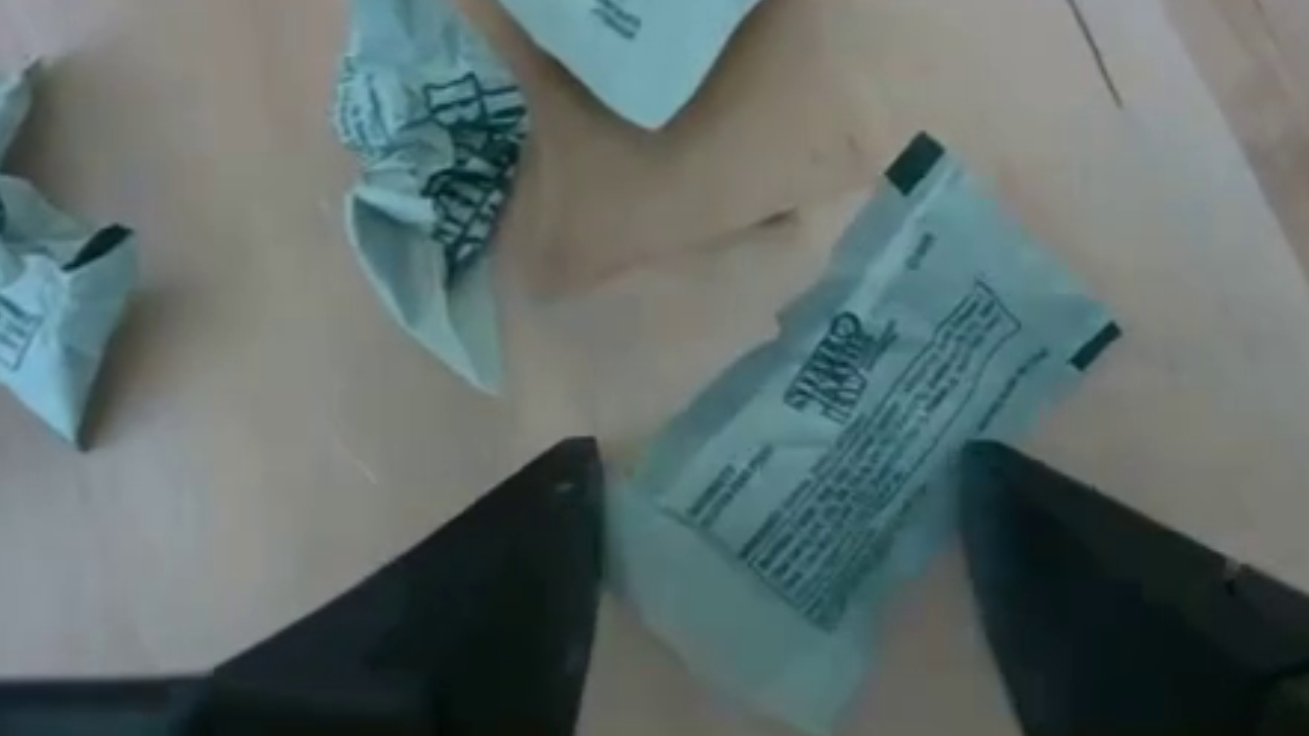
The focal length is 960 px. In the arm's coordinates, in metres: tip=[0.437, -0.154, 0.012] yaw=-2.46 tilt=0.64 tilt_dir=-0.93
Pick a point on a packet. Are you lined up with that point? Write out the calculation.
Packet: pixel (785, 503)
Where the gripper would land if it went straight down: (785, 482)
Gap right in the picture: about 0.000 m
Gap up in the picture: about -0.002 m
Picture right, in the arm's axes = (cos(yaw), sin(yaw)) = (cos(-2.46), sin(-2.46)) = (-0.777, -0.630)
Picture up, in the arm's axes = (-sin(yaw), cos(yaw)) = (0.630, -0.777)
Move = gap right * picture right + gap up * picture up = 0.000 * (-0.777, -0.630) + (-0.002) * (0.630, -0.777) = (-0.001, 0.002) m
Goal = tip + move = (0.437, -0.154) + (-0.001, 0.002) = (0.436, -0.152) m
Length of the move = sqrt((-0.001)^2 + 0.002^2) = 0.002 m
Lined up (within 0.02 m)? 0.002 < 0.02, so yes
